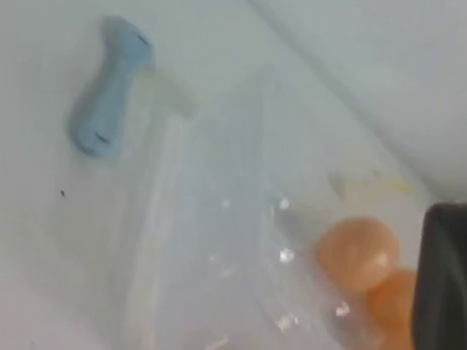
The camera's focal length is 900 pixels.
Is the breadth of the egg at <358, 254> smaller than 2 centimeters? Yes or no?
No
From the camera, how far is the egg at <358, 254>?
20.1 inches
